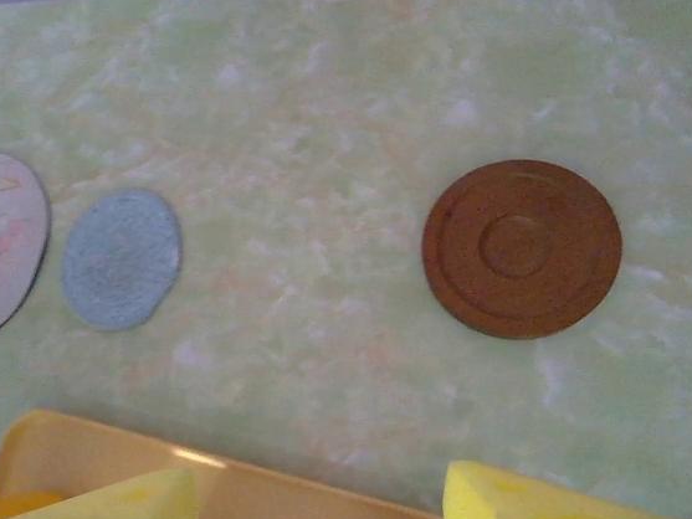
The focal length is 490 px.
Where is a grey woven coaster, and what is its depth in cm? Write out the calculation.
Pixel: (122, 258)
Endpoints: (120, 191), (120, 328)
Apparent size = 328 - 191 = 137 px
Physical size ≈ 10.8 cm
Distance from the camera = focal length · physical size / apparent size = 490 · 10.8 / 137 = 38.6 cm
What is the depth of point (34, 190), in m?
0.406
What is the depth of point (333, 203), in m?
0.331
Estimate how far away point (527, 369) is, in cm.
27.6
